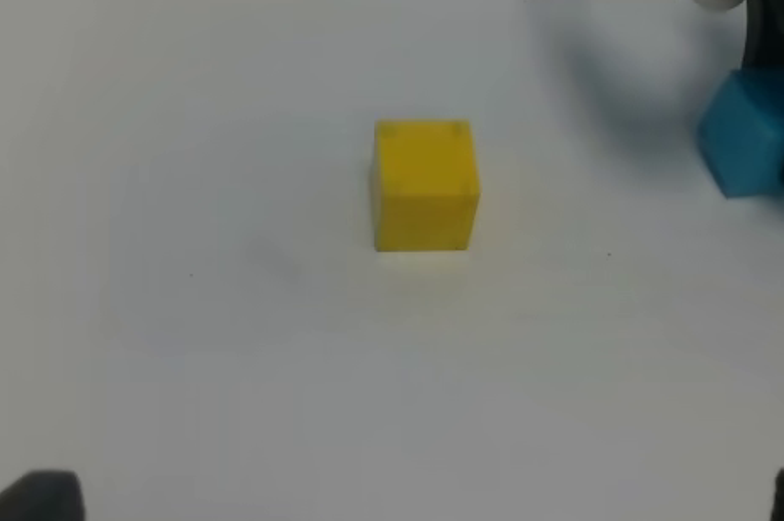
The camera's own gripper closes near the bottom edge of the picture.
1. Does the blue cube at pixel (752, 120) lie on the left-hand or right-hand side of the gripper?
Right.
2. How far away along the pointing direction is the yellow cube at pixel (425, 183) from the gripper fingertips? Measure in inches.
11.3 in.
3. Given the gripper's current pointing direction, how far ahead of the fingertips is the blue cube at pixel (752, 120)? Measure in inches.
13.1 in.
